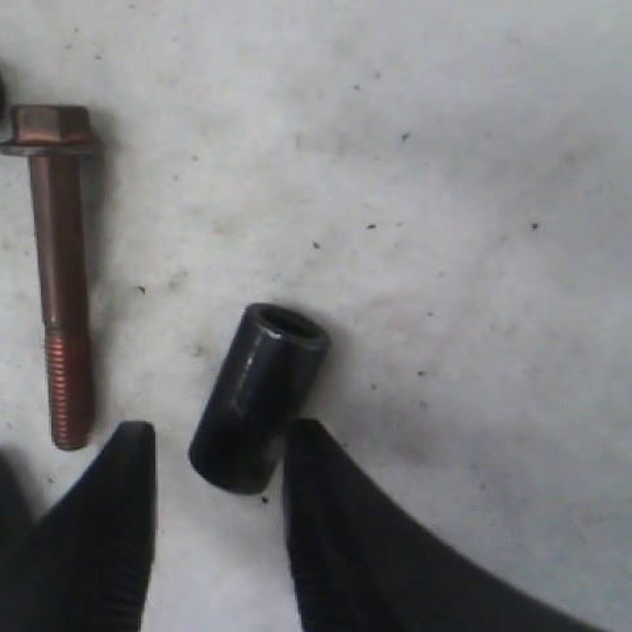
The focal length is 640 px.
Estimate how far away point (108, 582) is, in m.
0.073
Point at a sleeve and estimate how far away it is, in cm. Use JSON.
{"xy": [263, 382], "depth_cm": 12.0}
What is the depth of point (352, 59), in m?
0.117
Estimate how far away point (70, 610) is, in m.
0.062
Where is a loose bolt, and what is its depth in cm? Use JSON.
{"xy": [59, 277], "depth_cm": 13.1}
